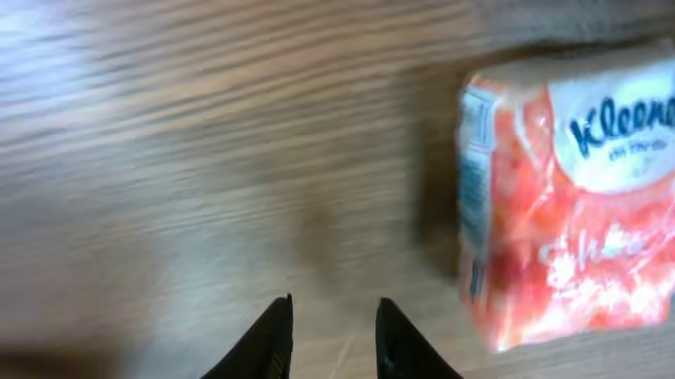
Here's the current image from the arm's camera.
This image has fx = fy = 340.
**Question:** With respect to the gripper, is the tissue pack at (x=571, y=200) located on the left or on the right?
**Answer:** Right.

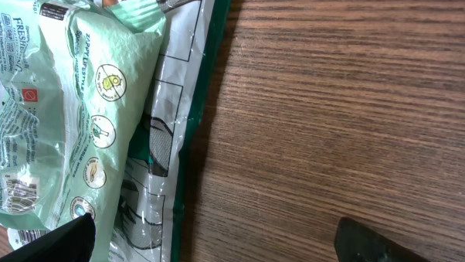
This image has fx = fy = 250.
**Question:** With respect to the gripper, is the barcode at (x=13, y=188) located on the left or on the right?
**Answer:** Left.

